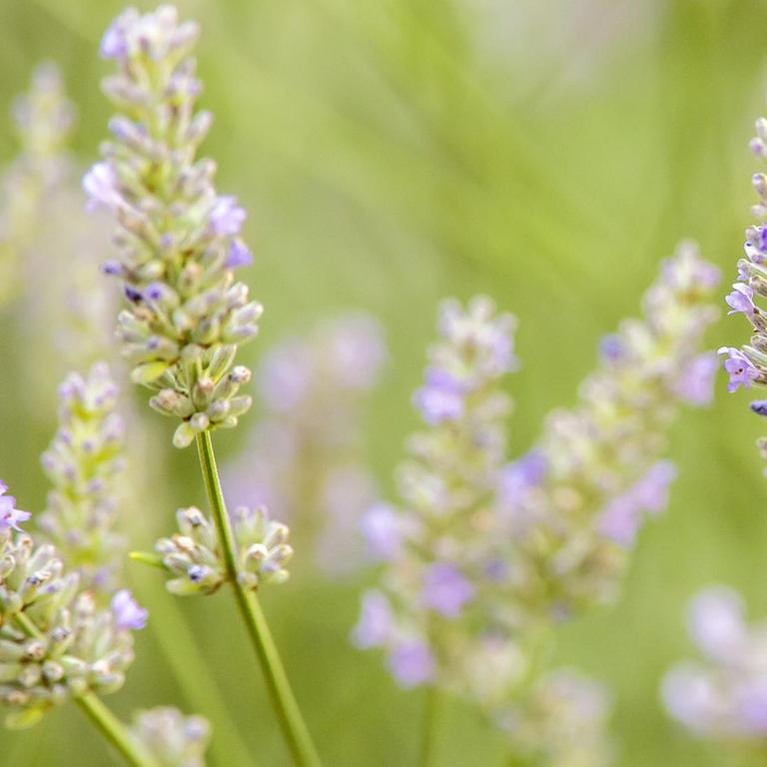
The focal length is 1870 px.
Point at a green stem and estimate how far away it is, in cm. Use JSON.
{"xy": [428, 726], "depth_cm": 21.8}
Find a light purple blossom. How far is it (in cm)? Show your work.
Position in the image: (636, 504)
Endpoints: (606, 536), (673, 465)
Apparent size = sqrt((673 - 606)^2 + (536 - 465)^2) = 98 px
Actual size: about 1.2 cm
Distance = focal length * actual size / apparent size = 1870 * 1.2 / 98 = 22.9 cm
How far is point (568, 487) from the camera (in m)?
0.225
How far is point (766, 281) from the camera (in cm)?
17.6
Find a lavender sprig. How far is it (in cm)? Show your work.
Position in the image: (180, 282)
Endpoints: (132, 12), (300, 761)
Apparent size = sqrt((300 - 132)^2 + (761 - 12)^2) = 768 px
Actual size: about 7.2 cm
Distance = focal length * actual size / apparent size = 1870 * 7.2 / 768 = 17.5 cm
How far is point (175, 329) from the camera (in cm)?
17.4
